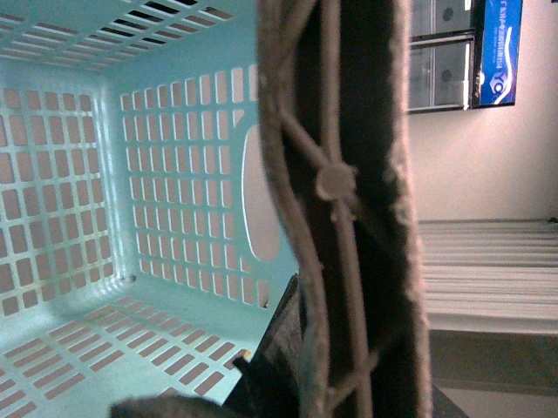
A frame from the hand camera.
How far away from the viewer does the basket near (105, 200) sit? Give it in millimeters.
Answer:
324
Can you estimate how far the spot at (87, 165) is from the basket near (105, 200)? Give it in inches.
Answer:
1.5
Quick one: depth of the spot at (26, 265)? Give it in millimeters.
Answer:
272
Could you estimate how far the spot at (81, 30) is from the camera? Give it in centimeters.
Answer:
21.8
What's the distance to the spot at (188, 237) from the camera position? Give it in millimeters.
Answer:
309
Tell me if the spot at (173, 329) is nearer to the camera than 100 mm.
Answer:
No.
